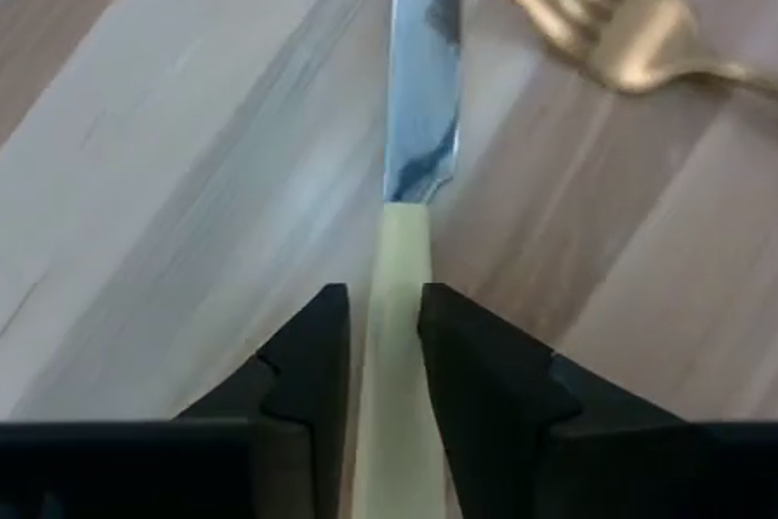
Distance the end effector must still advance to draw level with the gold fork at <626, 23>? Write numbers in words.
three centimetres

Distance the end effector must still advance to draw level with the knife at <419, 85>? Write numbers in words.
three centimetres

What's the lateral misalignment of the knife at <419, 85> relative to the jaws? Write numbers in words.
right: one centimetre

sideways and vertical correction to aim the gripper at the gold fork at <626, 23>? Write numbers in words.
right: five centimetres and up: five centimetres

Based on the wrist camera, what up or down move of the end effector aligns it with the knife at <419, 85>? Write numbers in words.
up: four centimetres

